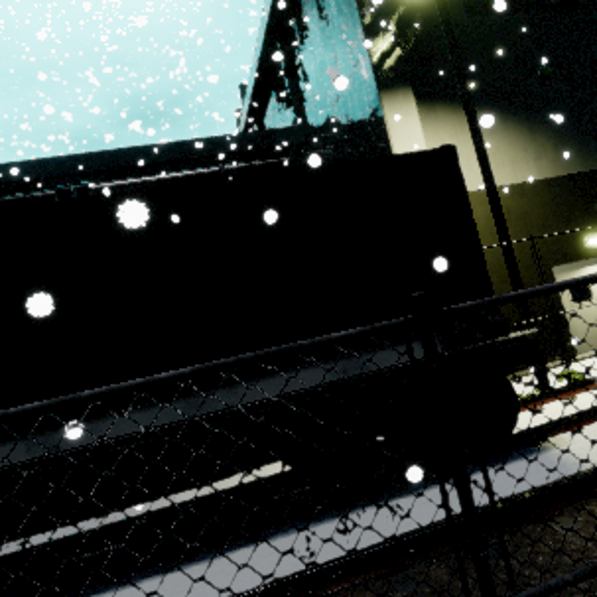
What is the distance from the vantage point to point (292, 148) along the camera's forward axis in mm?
26223

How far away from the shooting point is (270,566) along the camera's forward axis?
6605mm

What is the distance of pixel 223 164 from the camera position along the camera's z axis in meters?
24.7

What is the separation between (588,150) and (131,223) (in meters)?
17.4

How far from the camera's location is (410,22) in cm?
1703

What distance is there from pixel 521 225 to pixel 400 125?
14.5ft

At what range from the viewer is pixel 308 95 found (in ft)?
83.0

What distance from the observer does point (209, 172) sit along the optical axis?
79.6ft

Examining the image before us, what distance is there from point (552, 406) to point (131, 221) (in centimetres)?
876

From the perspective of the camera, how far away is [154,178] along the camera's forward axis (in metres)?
23.9

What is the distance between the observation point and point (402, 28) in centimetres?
1697

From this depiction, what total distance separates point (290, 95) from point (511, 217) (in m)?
13.0

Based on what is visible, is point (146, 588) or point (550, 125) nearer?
point (146, 588)

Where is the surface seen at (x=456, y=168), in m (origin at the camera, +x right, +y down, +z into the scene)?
(2.12, -1.78, 8.14)

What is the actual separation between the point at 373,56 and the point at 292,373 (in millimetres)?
11583

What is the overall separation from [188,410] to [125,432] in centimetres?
66

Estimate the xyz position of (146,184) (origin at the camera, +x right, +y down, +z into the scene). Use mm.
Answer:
(-5551, -4412, 23803)

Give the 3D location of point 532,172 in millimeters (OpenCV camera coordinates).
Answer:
(6747, -3676, 17180)

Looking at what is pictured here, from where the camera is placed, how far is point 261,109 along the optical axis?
3446 cm
